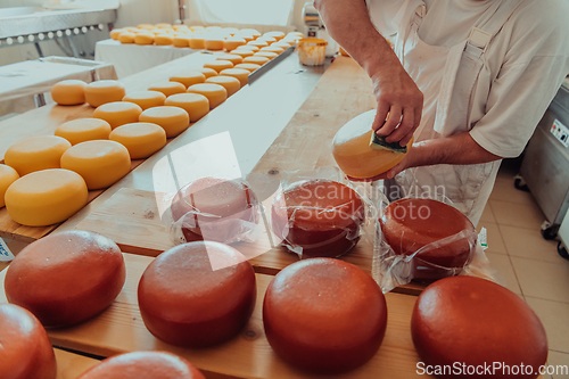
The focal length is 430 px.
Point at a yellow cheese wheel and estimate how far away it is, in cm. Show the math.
Location: (46, 197)
Endpoints: (6, 207), (85, 187)
Size in pixels = sqrt((85 - 6)^2 + (207 - 187)^2) = 81 px
True size ≈ 18.9 cm
Distance = focal length * true size / size in pixels = 430 * 18.9 / 81 = 100.3 cm
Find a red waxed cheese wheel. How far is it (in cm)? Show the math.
Location: (324, 315)
Endpoints: (264, 301), (385, 330)
Size in pixels = sqrt((385 - 264)^2 + (330 - 301)^2) = 124 px
True size ≈ 14.9 cm
Distance = focal length * true size / size in pixels = 430 * 14.9 / 124 = 51.7 cm
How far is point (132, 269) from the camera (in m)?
0.69
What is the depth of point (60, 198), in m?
1.00
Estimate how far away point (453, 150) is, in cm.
94.9
